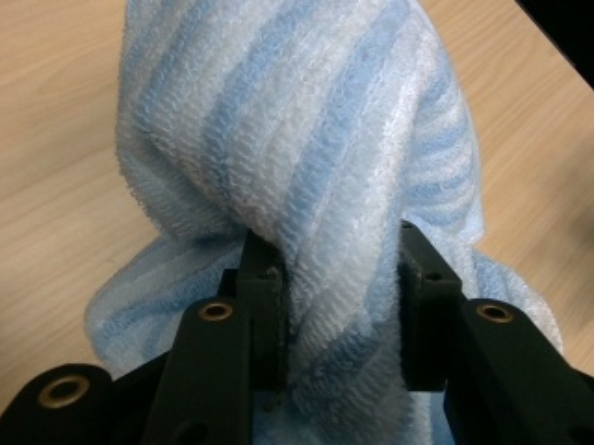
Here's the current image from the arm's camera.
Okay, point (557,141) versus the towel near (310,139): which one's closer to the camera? the towel near (310,139)
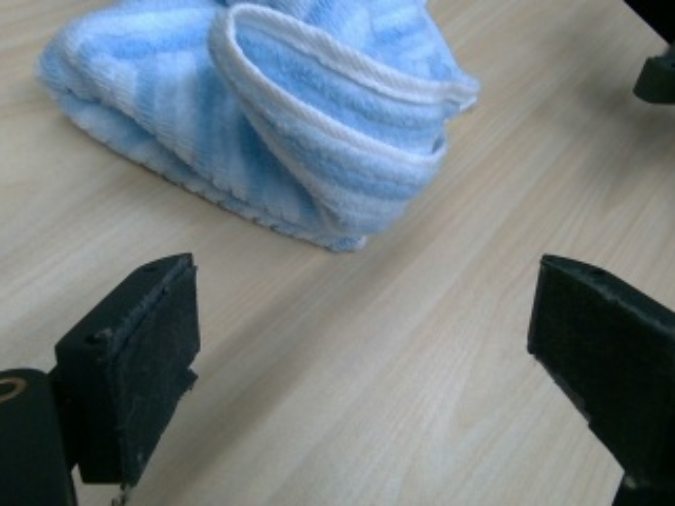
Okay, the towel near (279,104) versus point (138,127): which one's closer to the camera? the towel near (279,104)
